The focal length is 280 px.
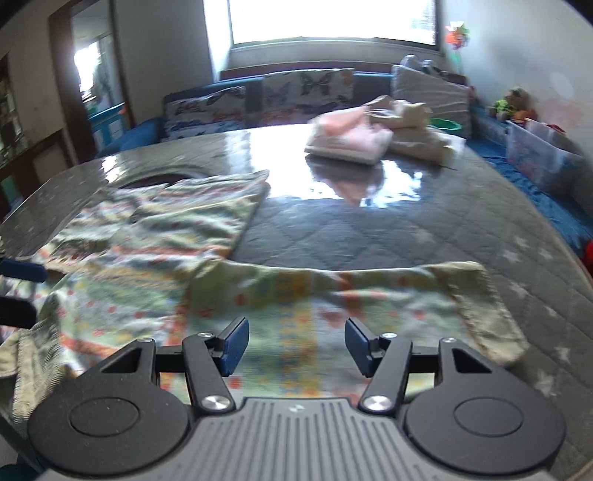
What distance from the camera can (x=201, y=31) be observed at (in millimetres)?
1419

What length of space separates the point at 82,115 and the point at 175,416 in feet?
10.320

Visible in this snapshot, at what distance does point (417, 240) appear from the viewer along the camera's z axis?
0.246 metres

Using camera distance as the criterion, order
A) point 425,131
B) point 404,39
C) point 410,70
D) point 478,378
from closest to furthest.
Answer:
point 478,378, point 425,131, point 410,70, point 404,39

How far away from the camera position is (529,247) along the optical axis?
8.83 inches

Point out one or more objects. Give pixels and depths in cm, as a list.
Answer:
- ribbed cuff (486, 315): 16.7 cm
- sleeve (356, 296): 19.5 cm

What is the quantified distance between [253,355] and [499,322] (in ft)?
0.588

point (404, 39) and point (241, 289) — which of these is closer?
point (241, 289)

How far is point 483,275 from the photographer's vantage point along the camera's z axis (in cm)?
18.8

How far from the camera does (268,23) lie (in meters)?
1.900

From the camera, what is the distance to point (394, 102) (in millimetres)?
488

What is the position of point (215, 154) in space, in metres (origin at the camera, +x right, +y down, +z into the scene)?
(-0.151, -0.192, 0.475)

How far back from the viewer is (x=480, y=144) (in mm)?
1320

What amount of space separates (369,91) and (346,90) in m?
0.179

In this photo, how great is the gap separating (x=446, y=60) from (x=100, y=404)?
9.739 ft

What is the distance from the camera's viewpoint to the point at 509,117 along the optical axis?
117.9 centimetres

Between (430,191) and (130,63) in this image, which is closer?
(430,191)

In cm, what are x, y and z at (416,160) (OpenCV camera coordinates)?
(19.3, -15.4, 39.3)
